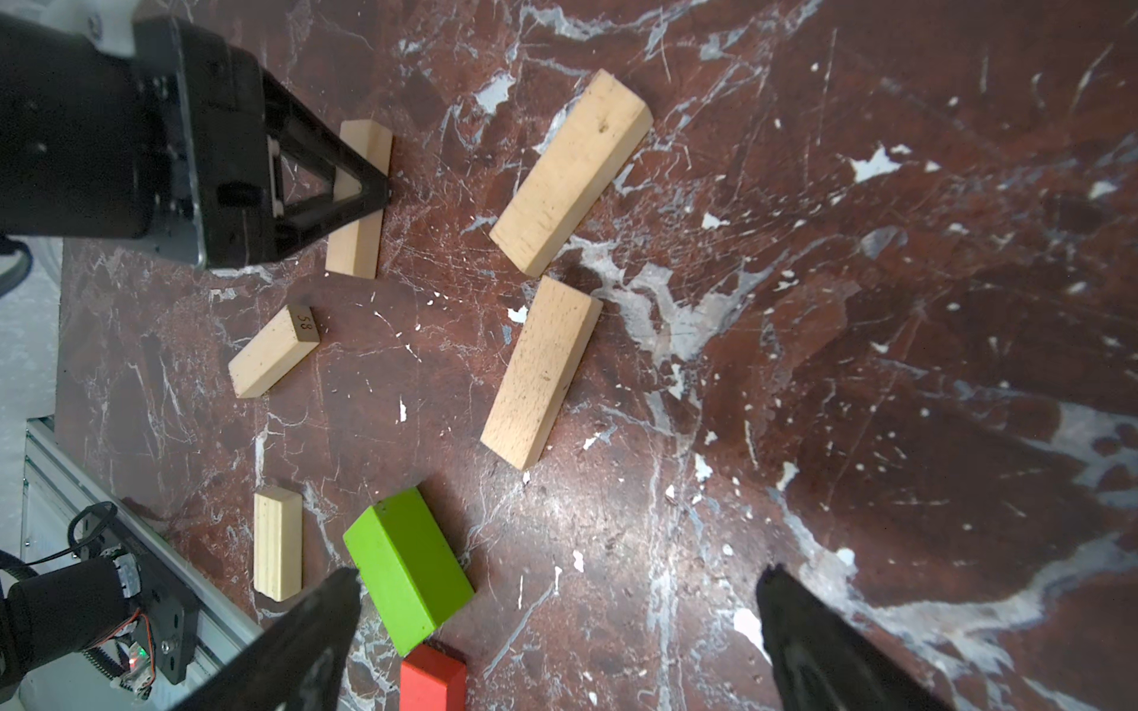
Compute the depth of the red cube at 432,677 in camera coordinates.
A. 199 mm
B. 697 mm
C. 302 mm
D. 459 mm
A
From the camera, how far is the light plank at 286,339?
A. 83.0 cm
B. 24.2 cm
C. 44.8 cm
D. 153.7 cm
B
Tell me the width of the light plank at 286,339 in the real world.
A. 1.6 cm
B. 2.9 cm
B
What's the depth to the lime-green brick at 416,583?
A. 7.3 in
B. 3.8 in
A
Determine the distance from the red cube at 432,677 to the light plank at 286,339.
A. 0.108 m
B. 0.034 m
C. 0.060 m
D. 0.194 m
D
